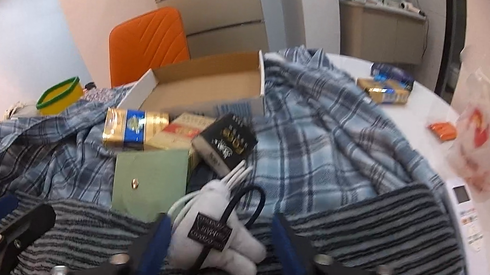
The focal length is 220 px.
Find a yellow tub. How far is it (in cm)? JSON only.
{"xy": [66, 93], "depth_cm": 41.2}
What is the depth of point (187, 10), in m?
0.875
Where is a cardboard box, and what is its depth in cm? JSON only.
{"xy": [212, 86], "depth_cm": 37.7}
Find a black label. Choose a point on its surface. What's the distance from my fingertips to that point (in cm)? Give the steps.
Where the fingertips would meet: at (223, 220), depth: about 12.9 cm
Black label: at (212, 234), depth: about 10.4 cm
Forward = object depth - fingertip depth = 10.4 - 12.9 = -2.5 cm
Right of the fingertips: about -0.5 cm
Down from the fingertips: about 0.0 cm
Total distance = sqrt(forward^2 + right^2 + down^2) = sqrt((-2.5)^2 + (-0.5)^2 + 0.0^2) = 2.5 cm
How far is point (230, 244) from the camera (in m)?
0.108
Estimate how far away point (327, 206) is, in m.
0.165
